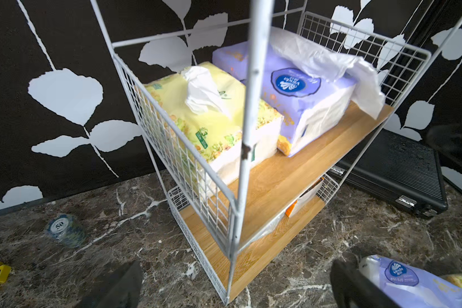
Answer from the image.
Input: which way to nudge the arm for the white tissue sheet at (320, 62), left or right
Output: I'd say right.
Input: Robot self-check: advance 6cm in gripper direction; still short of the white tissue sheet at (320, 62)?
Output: yes
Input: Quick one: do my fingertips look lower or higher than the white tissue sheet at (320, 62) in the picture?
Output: The fingertips are lower in the picture.
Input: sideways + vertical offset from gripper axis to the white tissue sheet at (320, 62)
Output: Move 7.0cm to the right and 8.7cm up.
